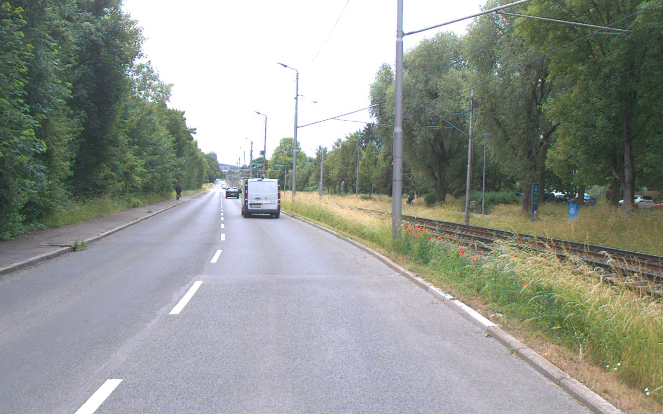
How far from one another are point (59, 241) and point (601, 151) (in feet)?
85.1

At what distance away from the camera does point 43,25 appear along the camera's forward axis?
1925 centimetres

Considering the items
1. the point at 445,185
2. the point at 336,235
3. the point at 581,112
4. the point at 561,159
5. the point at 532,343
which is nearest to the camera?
the point at 532,343

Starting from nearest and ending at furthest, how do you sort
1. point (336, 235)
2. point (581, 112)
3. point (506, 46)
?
point (336, 235) → point (581, 112) → point (506, 46)

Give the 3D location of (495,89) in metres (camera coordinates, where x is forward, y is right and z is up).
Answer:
(50.35, 12.11, 8.27)

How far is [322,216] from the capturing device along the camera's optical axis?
30598 mm

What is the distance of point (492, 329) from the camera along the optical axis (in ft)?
24.7

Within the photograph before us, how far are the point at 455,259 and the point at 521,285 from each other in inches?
171

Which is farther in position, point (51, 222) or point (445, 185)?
point (445, 185)

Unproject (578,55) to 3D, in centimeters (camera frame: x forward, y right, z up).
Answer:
(3476, 1263, 738)

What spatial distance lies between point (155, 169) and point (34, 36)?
33.6 m

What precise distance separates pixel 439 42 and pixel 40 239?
5625cm

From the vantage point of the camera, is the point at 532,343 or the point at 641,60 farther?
the point at 641,60

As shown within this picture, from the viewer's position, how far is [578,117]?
35.7 meters

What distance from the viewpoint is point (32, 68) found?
19019mm

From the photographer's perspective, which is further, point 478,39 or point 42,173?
point 478,39

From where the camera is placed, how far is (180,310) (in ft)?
28.6

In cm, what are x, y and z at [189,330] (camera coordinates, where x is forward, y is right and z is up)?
(751, -156, -129)

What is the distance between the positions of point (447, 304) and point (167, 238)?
1313 cm

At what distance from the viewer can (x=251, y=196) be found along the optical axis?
33985mm

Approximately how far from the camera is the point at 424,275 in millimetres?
11674

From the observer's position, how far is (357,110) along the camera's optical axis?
43323mm

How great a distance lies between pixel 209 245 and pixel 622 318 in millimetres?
13258
